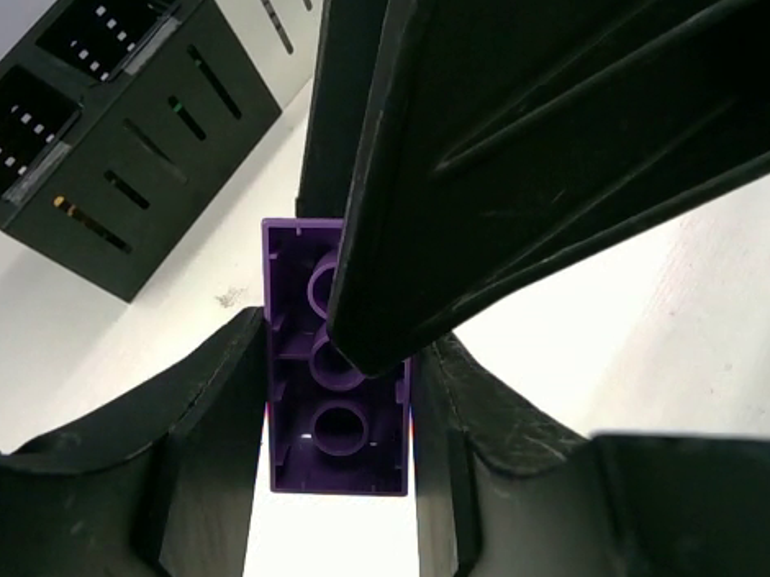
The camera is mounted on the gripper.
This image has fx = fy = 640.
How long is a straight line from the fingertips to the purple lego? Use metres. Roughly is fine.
0.02 m
